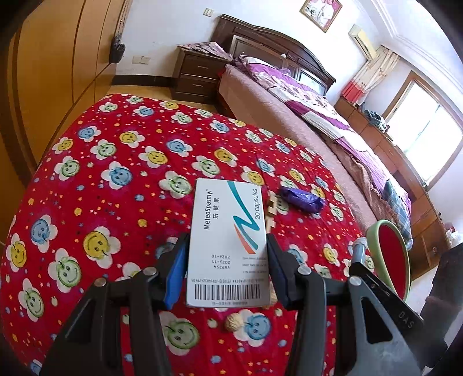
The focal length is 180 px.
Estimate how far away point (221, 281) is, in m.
0.089
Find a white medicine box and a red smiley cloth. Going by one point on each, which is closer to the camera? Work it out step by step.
White medicine box: pixel (229, 240), depth ≈ 10.5 cm
Red smiley cloth: pixel (101, 173), depth ≈ 16.9 cm
Depths: 10.5 < 16.9
Closer: white medicine box
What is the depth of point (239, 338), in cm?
12.0
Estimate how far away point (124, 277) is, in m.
0.119
